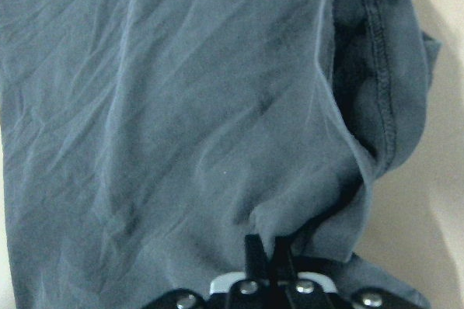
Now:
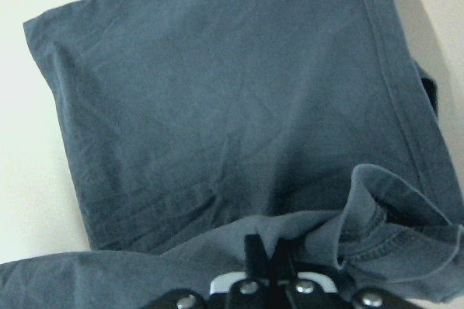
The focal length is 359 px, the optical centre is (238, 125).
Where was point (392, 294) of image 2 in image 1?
on the gripper
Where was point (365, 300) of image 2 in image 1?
on the gripper
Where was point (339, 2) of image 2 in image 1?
out of view
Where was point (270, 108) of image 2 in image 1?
out of view
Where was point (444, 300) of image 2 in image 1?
out of view
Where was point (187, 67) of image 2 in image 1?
out of view
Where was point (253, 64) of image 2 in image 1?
out of view
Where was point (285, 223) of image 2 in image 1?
moved
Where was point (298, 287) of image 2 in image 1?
on the gripper
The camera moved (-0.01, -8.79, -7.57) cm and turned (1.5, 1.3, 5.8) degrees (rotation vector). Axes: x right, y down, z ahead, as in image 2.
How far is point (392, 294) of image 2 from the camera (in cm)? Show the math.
Same point in image 1: it moves with the camera, so can't triangulate
Estimated depth ~ 9.7 cm
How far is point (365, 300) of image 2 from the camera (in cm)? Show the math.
Same point in image 1: it moves with the camera, so can't triangulate
Estimated depth ~ 9.6 cm
